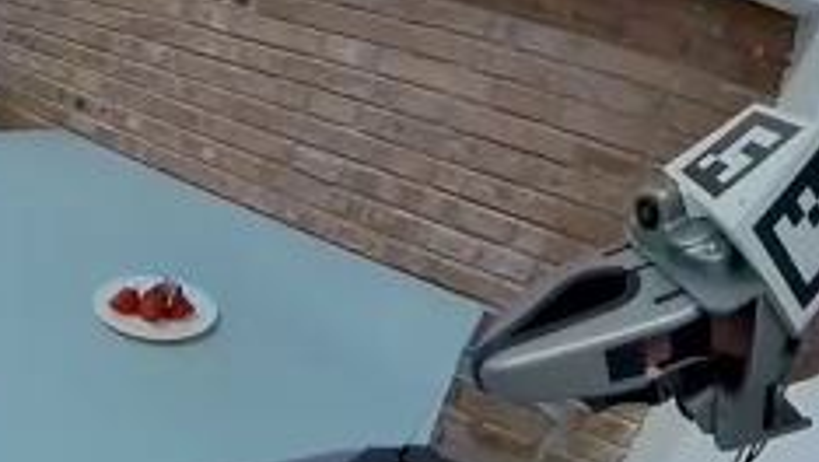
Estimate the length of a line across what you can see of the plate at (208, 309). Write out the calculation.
Real size ~ 14.6 cm
Opposite edges: (96, 309), (215, 309)
Size in the image = 215 - 96 = 119 px
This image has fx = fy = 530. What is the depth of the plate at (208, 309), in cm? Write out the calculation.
Distance from the camera = focal length * real size / size in the image = 530 * 14.6 / 119 = 65.0 cm
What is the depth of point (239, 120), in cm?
110.3
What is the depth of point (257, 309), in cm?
71.3
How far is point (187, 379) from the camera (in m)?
0.522
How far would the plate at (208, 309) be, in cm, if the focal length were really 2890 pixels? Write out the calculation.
Distance from the camera = focal length * real size / size in the image = 2890 * 14.6 / 119 = 354.6 cm
